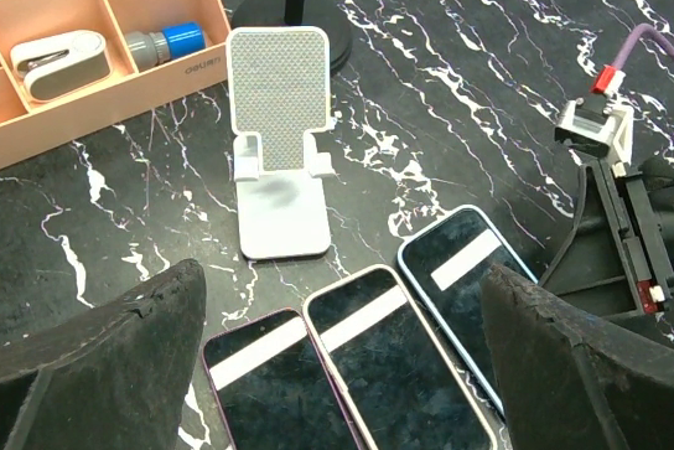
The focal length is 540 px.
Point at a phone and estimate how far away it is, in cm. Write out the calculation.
Position in the image: (424, 428)
Edge pixels: (351, 410), (448, 357)
Size in the image = √((448 - 351)² + (410 - 357)²) = 111 px
True size ≈ 7.5 cm
Depth = focal length · true size / size in the image = 540 · 7.5 / 111 = 36.5 cm
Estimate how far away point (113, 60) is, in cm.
41.8
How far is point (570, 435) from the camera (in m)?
0.090
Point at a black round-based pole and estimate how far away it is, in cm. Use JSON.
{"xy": [289, 5], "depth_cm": 46.2}
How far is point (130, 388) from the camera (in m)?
0.098
